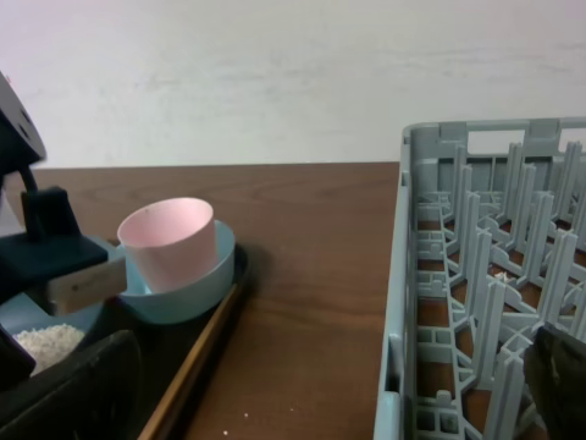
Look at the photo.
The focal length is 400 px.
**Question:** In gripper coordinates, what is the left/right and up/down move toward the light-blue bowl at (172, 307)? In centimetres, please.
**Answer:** Left by 12.6 centimetres / down by 12.7 centimetres

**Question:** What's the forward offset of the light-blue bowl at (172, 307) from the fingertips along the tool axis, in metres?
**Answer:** Approximately 0.188 metres

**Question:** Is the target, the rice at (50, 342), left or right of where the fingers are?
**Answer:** Left

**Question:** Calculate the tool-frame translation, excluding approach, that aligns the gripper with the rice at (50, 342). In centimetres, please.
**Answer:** Left by 23.2 centimetres / down by 15.9 centimetres

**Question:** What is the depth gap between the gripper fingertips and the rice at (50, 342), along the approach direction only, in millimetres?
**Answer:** Approximately 181 millimetres

